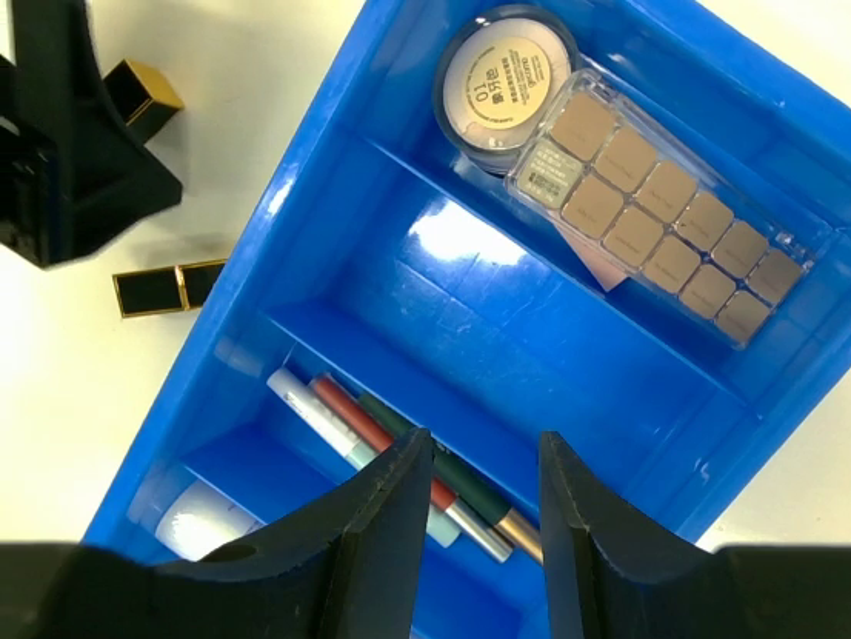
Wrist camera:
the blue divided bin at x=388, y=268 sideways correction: 2 inches left
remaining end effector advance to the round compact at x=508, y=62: 6 inches
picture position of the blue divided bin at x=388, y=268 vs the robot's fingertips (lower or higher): higher
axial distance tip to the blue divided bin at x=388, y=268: 6 inches
